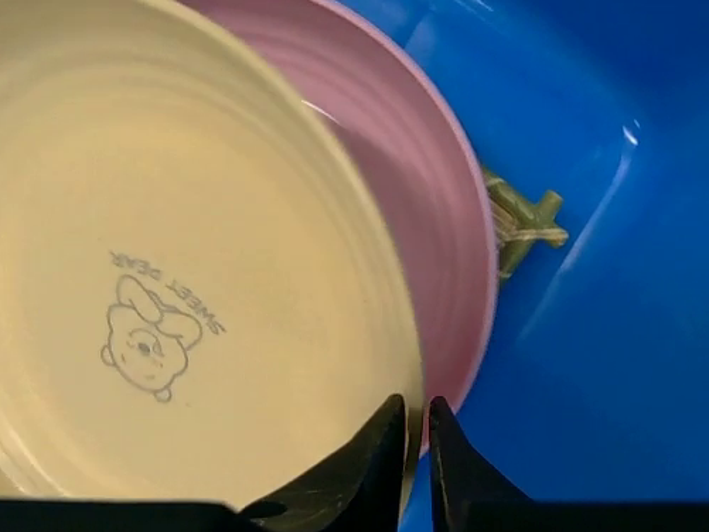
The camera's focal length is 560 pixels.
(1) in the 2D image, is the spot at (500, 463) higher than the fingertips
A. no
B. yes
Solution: A.
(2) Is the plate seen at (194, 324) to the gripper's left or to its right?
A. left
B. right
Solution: A.
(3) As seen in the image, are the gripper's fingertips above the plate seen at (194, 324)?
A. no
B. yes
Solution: A.
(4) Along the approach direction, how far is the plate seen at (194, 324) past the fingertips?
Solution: 2.8 centimeters
